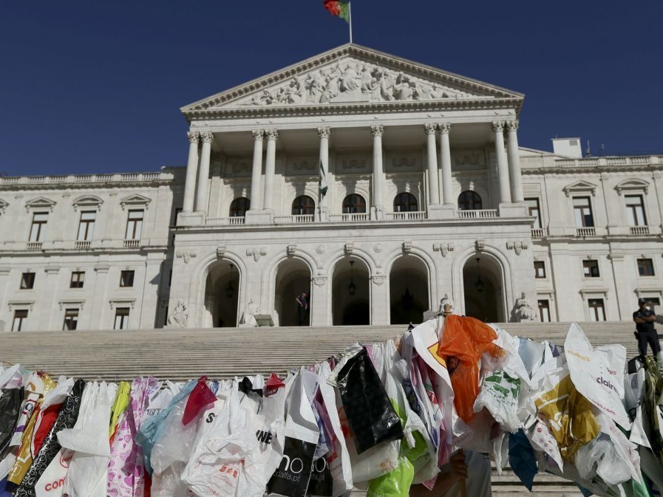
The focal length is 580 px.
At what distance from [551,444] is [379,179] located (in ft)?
96.2

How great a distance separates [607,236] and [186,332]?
25732 millimetres

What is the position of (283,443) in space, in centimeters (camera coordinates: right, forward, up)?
(-41, 503, -168)

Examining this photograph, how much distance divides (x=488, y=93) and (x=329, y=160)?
1057cm

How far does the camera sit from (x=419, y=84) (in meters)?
35.5

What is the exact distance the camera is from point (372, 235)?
31.9 metres

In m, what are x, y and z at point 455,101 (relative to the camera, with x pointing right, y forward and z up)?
(7.33, 34.33, 8.69)

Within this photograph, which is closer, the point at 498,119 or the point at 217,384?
the point at 217,384

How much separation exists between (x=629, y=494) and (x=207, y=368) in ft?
42.2

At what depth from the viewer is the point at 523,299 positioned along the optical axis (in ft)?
95.0

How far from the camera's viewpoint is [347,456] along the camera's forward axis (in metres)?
4.92

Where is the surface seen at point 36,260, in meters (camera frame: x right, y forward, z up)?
(-19.20, 38.50, -0.77)

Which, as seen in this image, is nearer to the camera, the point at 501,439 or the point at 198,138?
the point at 501,439

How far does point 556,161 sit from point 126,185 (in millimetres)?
28681

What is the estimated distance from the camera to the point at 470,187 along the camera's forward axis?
120 feet

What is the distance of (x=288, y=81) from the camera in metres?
36.5

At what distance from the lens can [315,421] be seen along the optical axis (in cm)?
503

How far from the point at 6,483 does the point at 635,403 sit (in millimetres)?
5672

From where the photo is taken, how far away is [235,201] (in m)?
38.1

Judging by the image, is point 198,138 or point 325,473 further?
point 198,138

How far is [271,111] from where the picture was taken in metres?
35.6
